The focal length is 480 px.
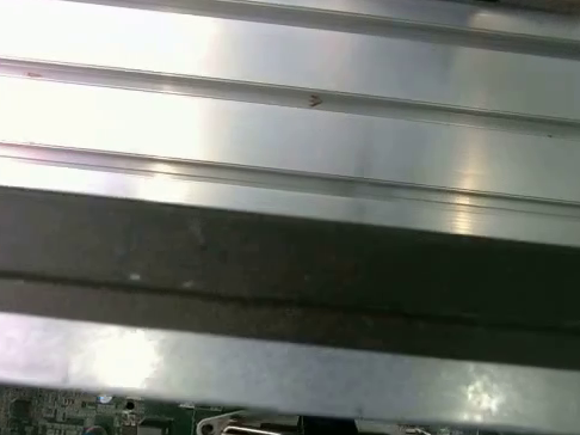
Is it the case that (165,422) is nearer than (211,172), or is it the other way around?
(165,422)

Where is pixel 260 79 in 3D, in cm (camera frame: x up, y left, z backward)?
(6.5, 1.4, -22.6)

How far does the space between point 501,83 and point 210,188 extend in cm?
14.8

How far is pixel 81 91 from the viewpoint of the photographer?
0.223m

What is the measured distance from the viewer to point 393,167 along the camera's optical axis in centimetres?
22.4

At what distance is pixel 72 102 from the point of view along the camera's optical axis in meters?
0.222

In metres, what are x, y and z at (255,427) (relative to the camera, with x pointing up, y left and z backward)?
(-0.083, 0.014, -0.185)

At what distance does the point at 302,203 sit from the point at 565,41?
5.96 inches

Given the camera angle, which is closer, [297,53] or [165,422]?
[165,422]

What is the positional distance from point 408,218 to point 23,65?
194 mm

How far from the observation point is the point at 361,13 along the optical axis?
22.9 cm

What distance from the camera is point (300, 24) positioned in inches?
9.02

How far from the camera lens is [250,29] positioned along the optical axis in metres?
0.227

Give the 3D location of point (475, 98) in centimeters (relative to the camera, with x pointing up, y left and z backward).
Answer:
(5.7, -8.9, -22.7)

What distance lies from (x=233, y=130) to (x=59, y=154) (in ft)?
0.266

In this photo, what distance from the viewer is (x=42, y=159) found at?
0.219 meters

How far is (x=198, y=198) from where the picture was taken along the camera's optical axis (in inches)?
8.66

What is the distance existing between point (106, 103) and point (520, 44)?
0.201m

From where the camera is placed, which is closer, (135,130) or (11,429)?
(11,429)

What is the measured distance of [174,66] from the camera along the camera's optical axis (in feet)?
0.737

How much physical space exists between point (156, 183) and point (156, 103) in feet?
0.124
